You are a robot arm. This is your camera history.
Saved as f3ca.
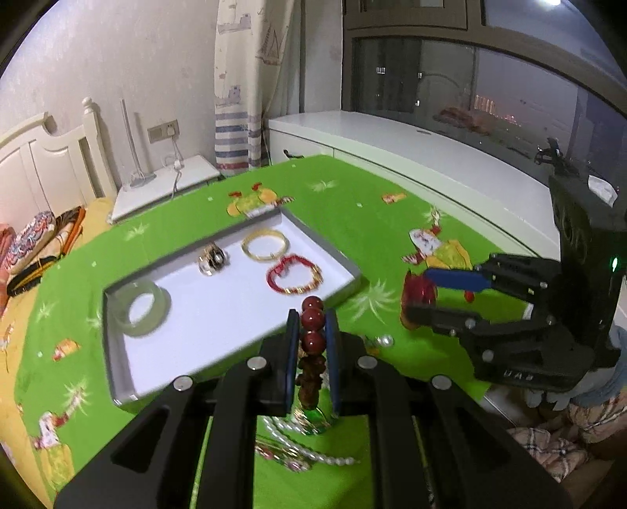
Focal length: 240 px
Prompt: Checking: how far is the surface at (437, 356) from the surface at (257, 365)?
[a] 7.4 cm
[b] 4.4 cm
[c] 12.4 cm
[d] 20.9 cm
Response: [d] 20.9 cm

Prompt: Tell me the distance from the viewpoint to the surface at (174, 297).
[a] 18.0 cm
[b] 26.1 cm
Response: [b] 26.1 cm

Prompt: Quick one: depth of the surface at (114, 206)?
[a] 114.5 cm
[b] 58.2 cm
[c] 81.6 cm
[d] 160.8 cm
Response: [c] 81.6 cm

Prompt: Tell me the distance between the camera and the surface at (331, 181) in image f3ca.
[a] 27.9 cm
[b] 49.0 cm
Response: [b] 49.0 cm

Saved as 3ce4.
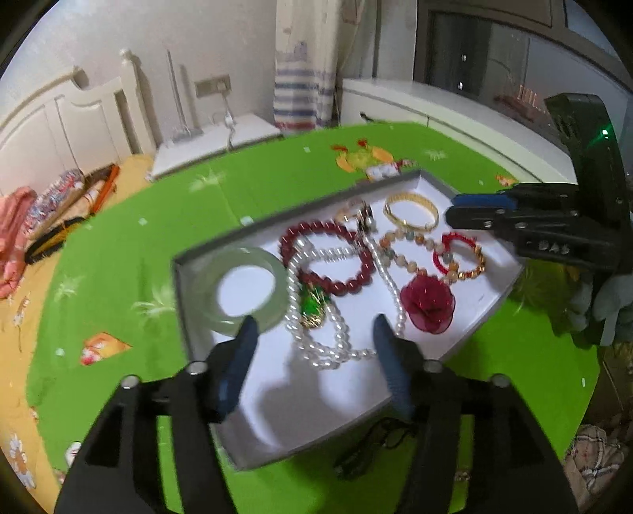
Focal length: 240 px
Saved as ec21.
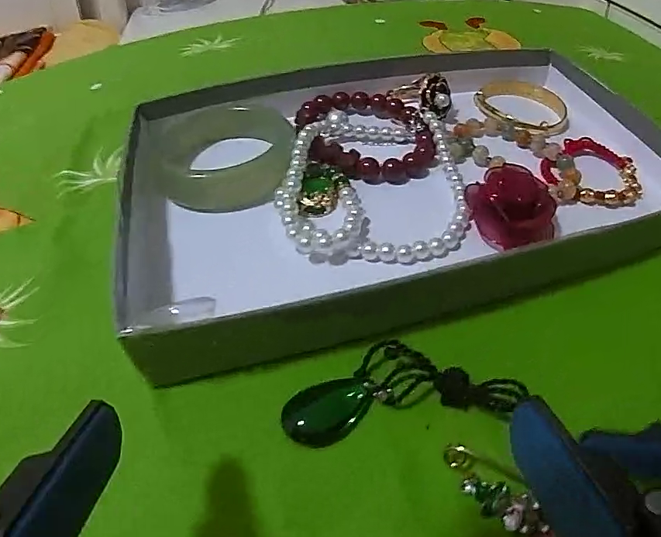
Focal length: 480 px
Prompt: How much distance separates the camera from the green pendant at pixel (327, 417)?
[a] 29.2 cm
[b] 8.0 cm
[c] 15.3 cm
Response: [c] 15.3 cm

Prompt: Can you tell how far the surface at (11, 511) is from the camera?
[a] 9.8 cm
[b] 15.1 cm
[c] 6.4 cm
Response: [c] 6.4 cm

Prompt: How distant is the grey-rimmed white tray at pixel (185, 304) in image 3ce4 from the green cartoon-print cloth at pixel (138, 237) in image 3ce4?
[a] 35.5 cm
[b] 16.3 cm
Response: [b] 16.3 cm

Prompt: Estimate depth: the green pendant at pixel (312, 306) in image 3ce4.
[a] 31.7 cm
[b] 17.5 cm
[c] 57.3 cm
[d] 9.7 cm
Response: [b] 17.5 cm

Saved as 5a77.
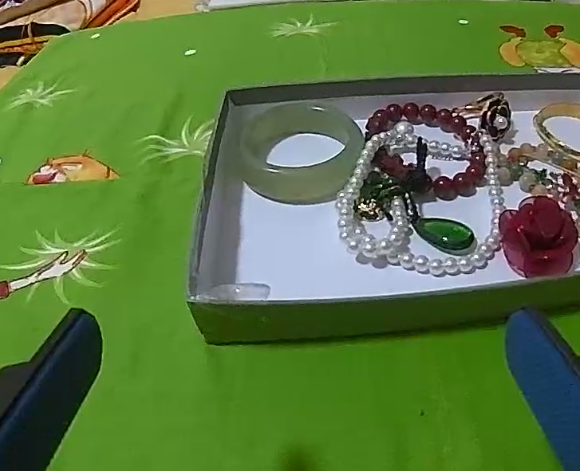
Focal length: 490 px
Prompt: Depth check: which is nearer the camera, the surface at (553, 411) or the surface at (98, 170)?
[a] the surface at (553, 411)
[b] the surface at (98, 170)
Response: [a] the surface at (553, 411)

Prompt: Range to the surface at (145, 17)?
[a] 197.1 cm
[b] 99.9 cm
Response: [b] 99.9 cm

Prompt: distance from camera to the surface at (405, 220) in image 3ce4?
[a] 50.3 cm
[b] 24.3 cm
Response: [b] 24.3 cm

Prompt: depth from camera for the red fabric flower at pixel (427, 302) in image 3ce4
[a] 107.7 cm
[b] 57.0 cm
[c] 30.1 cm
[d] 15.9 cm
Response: [d] 15.9 cm

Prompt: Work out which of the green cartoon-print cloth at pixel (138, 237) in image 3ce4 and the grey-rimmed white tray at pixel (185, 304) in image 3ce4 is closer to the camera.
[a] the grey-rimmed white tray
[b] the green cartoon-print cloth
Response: [a] the grey-rimmed white tray

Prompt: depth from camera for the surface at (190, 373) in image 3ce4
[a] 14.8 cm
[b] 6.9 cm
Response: [b] 6.9 cm

